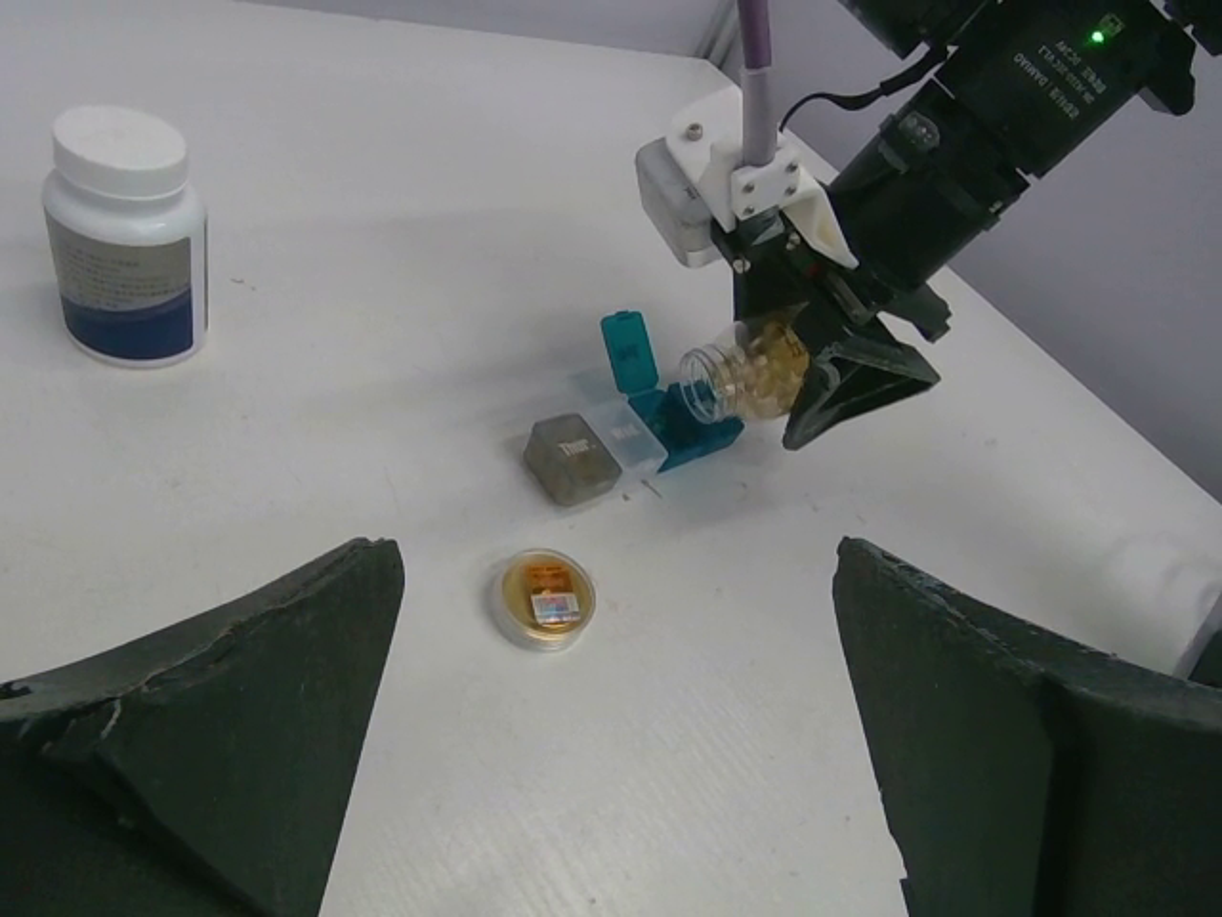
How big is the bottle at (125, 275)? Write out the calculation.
Real size ≈ 9.4 cm
Opposite edges: (121, 110), (128, 366)
Size in the image = √((128 - 121)² + (366 - 110)²) = 256 px
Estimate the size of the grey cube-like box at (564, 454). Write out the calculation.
Real size ≈ 4.1 cm
Opposite edges: (541, 422), (596, 496)
Size in the image = √((596 - 541)² + (496 - 422)²) = 92 px
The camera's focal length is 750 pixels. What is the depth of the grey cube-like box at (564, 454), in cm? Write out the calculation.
Depth = focal length · real size / size in the image = 750 · 4.1 / 92 = 33.4 cm
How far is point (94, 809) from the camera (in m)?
0.065
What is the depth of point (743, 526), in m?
0.371
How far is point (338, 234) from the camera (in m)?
0.401
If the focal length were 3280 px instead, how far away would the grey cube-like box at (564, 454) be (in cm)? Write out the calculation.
Depth = focal length · real size / size in the image = 3280 · 4.1 / 92 = 146.2 cm
